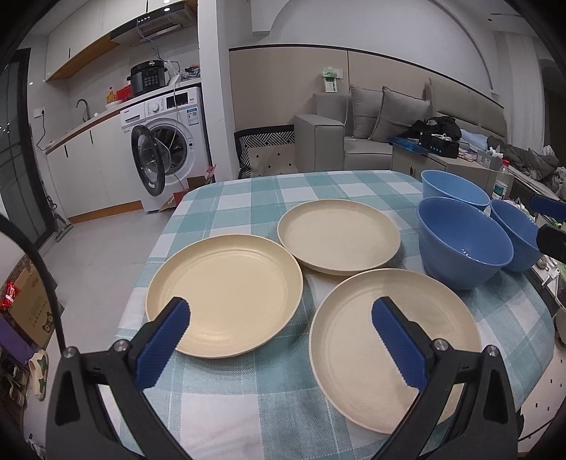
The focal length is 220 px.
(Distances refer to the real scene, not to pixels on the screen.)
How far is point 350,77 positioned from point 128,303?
7.000ft

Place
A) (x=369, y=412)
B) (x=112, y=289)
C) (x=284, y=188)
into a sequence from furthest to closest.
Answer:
(x=112, y=289) > (x=284, y=188) > (x=369, y=412)

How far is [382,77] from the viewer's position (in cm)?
148.2

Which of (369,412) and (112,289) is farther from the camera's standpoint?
(112,289)

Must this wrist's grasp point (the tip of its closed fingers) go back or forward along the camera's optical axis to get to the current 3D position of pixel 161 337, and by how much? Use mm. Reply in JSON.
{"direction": "back", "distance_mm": 57}

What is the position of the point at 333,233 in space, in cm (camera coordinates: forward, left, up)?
(36.4, -8.7, 0.3)

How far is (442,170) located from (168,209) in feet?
5.647

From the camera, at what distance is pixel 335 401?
5.32 inches

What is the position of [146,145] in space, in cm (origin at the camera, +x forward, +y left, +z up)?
(113.8, 88.7, 58.6)

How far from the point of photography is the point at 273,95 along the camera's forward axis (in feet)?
5.201

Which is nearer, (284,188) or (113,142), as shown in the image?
(284,188)

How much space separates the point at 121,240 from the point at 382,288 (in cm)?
158.5

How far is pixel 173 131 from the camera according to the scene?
1.169 m

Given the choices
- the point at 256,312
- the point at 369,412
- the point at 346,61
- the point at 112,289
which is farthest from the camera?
the point at 346,61

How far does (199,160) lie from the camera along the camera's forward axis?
131.6cm

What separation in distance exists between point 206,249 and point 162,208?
45.02 inches

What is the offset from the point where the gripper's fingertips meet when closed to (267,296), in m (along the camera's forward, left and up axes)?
(0.125, 0.016, -0.039)

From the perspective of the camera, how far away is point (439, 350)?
0.059 meters

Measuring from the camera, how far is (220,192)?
0.538 meters

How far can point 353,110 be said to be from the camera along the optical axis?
1.478 meters

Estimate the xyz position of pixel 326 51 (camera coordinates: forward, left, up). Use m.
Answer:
(1.357, -0.391, 1.598)

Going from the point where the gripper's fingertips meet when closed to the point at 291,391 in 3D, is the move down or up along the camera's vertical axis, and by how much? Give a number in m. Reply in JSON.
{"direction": "down", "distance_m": 0.109}

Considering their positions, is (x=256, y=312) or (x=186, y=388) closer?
(x=186, y=388)

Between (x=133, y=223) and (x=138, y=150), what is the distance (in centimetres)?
56.3

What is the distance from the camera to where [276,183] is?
56.0cm

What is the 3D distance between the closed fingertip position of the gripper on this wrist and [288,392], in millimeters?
114

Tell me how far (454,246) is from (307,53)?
191.7cm
